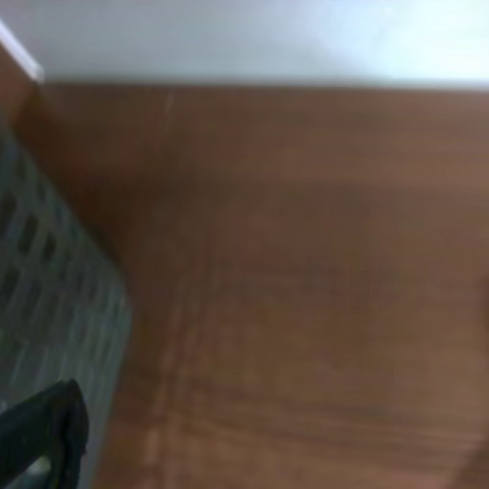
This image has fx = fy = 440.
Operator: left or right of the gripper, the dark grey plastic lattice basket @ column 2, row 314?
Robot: Left
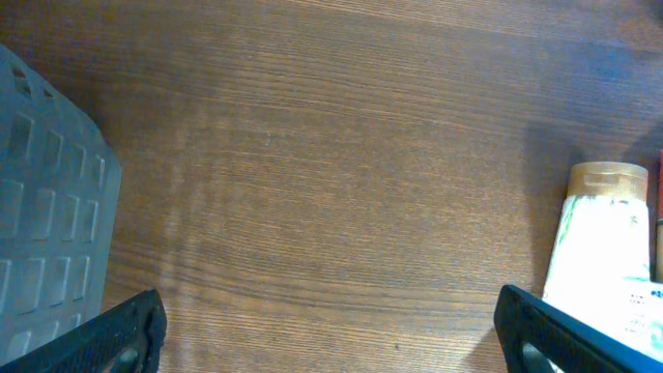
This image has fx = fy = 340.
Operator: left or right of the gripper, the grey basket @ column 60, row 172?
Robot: Left
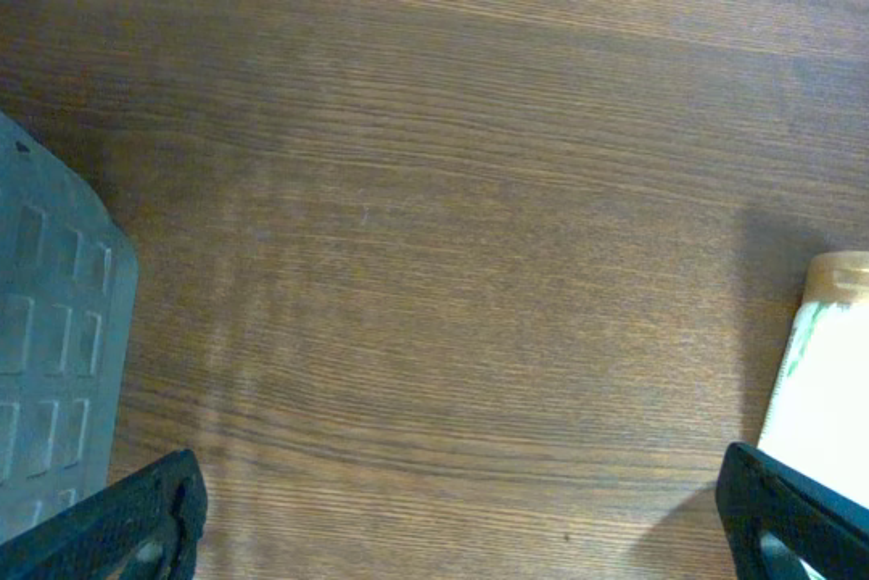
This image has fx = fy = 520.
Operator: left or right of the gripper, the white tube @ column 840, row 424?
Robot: Right
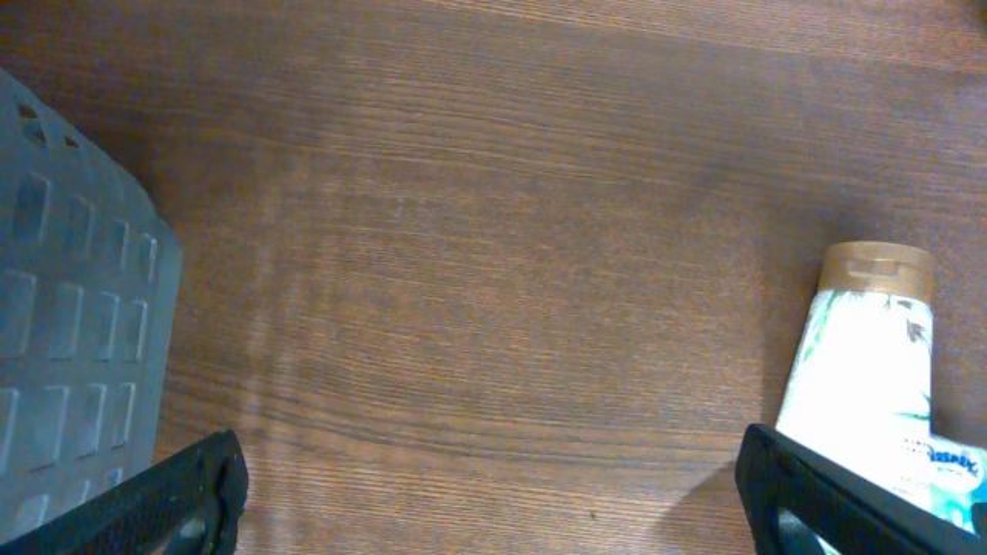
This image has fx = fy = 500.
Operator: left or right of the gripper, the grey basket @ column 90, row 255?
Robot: Left
